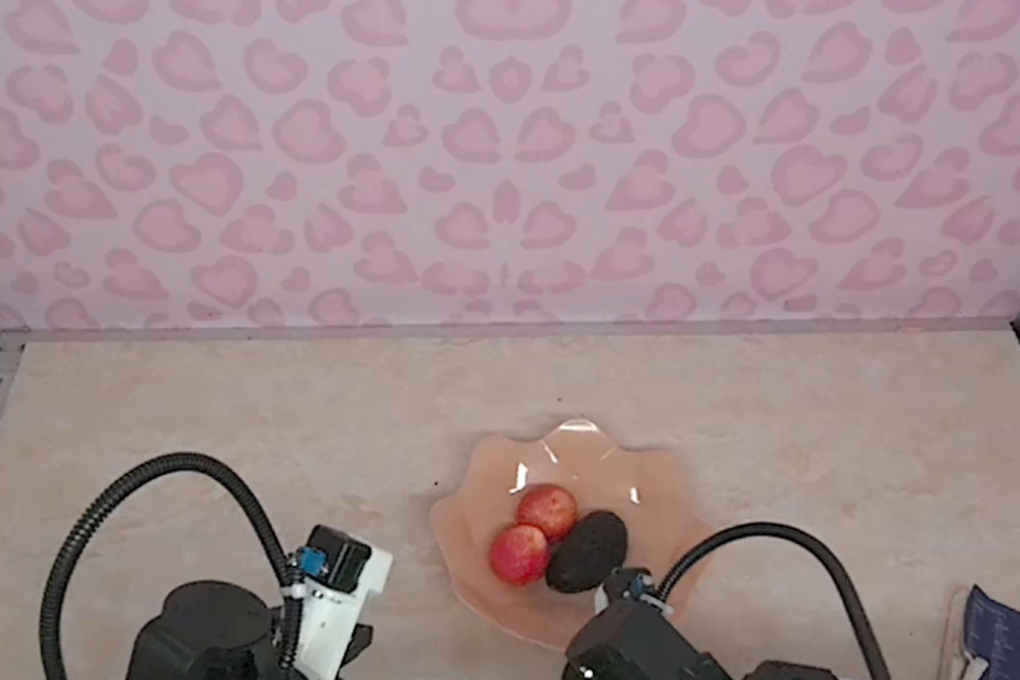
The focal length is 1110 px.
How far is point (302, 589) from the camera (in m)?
0.621
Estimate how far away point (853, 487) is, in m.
1.095
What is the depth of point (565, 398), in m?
1.173
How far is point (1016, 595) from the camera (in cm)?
102.1
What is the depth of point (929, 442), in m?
1.134
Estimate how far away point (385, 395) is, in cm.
118.1
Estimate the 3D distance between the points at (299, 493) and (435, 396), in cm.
18.4
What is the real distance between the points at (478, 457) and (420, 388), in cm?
16.4
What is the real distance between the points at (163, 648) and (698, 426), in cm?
73.1
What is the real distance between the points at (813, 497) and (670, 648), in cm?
47.6
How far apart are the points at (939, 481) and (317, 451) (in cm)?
62.6
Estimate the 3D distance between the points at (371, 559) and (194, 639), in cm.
13.4
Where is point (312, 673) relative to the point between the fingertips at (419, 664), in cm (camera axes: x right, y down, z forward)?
-6.1, -1.3, -8.5
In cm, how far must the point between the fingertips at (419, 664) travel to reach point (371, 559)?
12.1
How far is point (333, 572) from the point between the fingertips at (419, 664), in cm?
13.8
